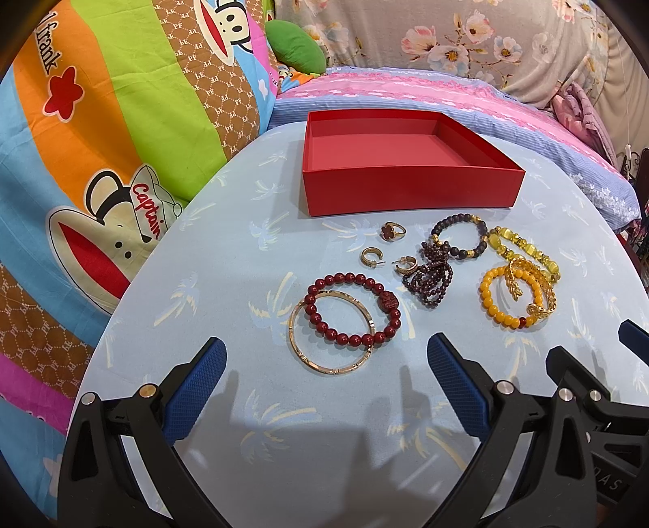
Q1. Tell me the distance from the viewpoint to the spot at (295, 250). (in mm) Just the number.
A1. 210

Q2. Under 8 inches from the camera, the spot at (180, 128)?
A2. nope

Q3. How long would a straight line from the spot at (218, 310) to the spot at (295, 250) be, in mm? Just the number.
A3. 81

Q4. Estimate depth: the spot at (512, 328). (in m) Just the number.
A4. 0.14

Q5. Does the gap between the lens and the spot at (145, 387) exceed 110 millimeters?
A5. nope

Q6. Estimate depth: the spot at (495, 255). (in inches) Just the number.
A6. 7

